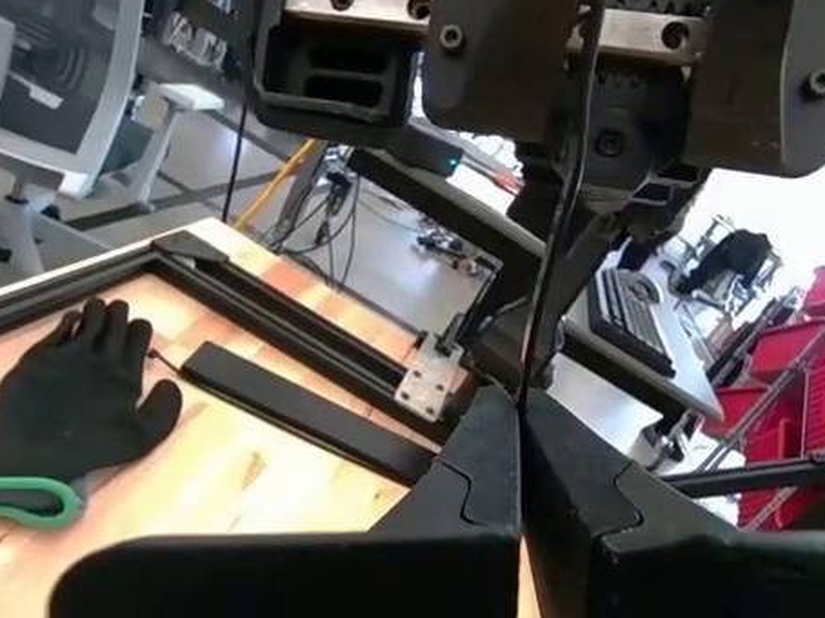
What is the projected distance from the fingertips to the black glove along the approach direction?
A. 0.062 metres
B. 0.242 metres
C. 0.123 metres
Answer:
B
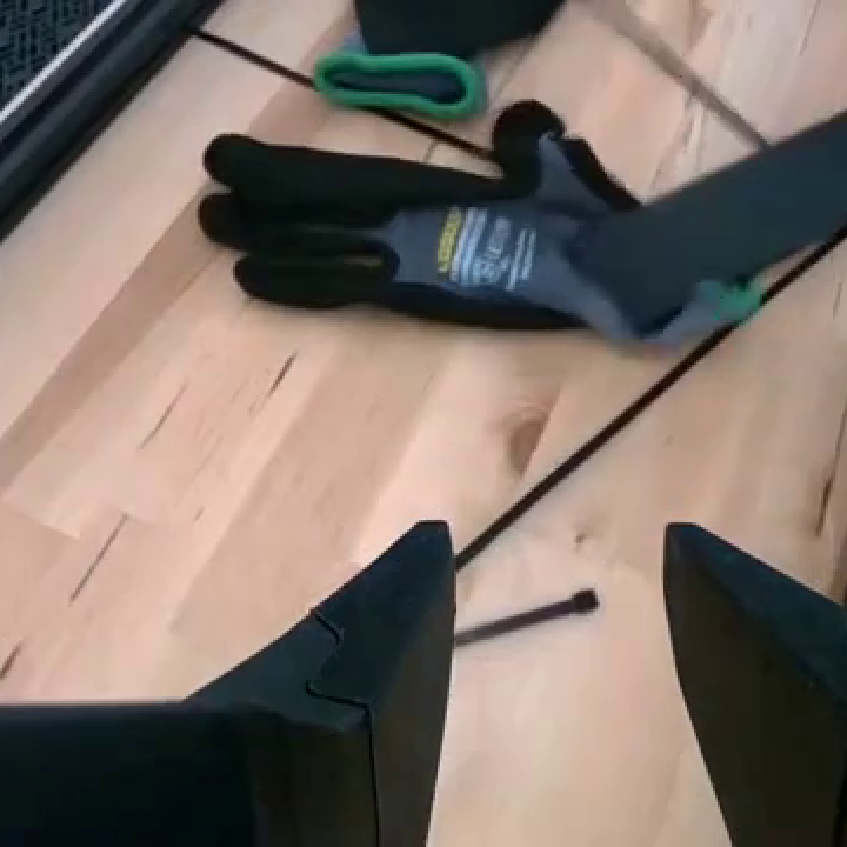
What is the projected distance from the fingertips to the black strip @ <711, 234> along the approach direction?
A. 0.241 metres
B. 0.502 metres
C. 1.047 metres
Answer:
A
